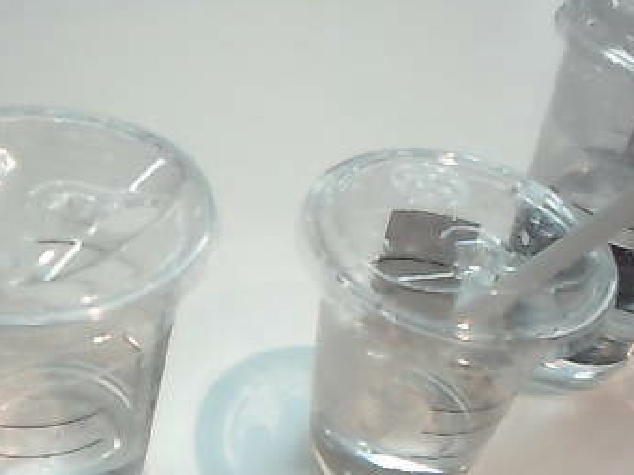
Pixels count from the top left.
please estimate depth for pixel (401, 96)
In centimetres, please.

The camera sees pixel (401, 96) at a depth of 56.7 centimetres.

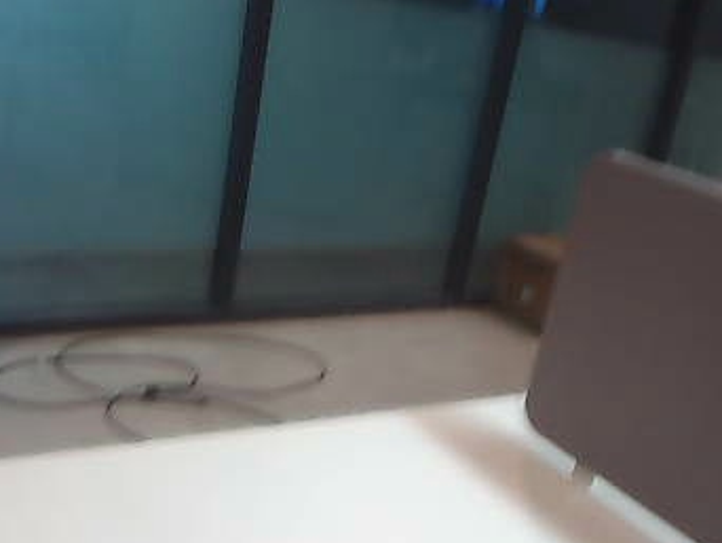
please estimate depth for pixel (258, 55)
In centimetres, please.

The camera sees pixel (258, 55) at a depth of 321.1 centimetres.

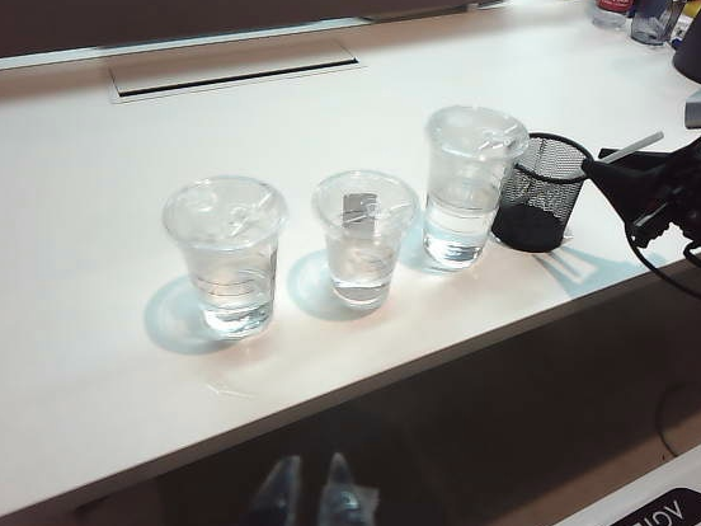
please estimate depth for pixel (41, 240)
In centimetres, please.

The camera sees pixel (41, 240) at a depth of 60.8 centimetres.

